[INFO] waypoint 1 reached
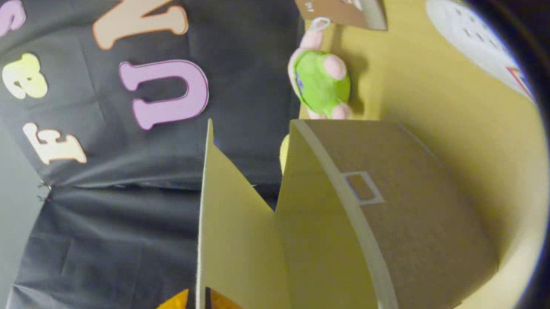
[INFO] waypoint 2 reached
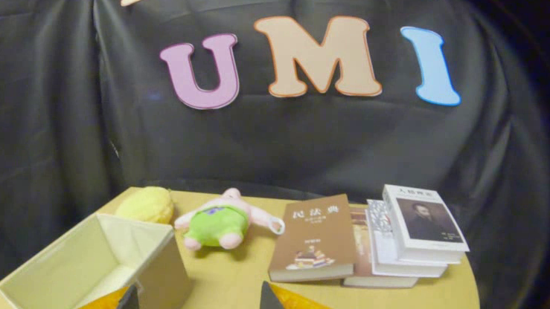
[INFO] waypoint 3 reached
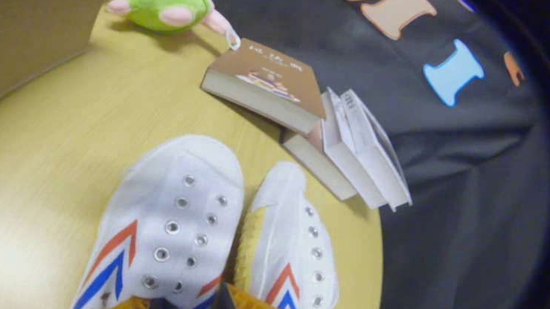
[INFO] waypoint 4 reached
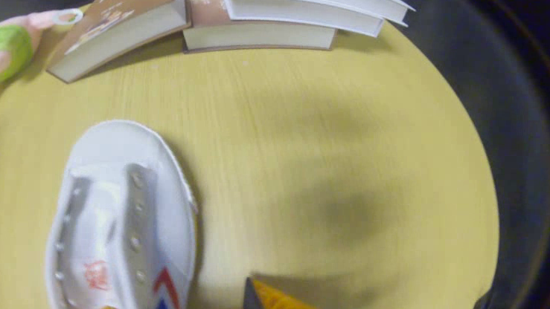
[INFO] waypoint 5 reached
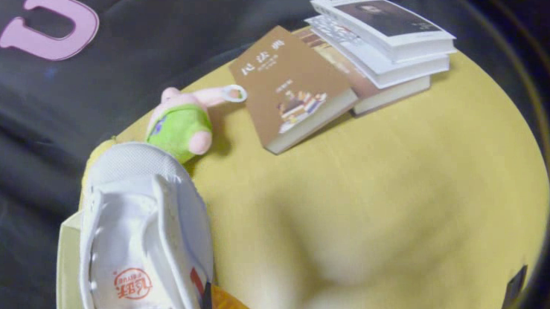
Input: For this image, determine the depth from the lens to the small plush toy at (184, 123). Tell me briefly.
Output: Depth: 37.2 centimeters.
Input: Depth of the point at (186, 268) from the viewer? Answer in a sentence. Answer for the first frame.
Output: The depth is 72.3 centimeters.
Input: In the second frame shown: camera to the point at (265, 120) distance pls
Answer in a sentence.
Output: That's 82.3 centimeters.
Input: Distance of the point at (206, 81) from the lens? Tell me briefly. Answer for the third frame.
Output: Roughly 29.4 centimeters from the viewpoint.
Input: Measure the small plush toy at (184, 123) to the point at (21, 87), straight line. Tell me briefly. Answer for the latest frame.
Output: Just about 71.4 centimeters.
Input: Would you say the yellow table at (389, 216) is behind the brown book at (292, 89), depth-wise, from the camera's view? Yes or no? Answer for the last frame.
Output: no
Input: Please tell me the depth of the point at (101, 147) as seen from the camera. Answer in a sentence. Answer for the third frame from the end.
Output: Its depth is about 17.3 centimeters.
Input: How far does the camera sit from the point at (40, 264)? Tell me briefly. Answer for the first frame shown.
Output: Looks like 58.6 centimeters.
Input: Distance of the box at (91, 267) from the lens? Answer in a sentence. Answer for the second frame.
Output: It's about 30.5 centimeters away.
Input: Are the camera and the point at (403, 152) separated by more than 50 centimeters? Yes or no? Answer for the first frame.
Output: no
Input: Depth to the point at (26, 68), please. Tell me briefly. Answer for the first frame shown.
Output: Somewhere near 52.7 centimeters.
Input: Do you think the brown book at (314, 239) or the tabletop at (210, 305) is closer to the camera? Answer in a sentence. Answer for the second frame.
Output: The tabletop is closer to the camera.
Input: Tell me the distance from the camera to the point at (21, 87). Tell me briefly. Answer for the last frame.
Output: Estimated at 45.7 centimeters.
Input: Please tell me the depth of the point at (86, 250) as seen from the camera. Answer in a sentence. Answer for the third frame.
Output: That's 11.8 centimeters.
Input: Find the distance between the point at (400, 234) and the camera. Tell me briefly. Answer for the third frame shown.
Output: Maybe 52.7 centimeters.
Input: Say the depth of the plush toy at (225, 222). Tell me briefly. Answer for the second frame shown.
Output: Somewhere near 46.1 centimeters.
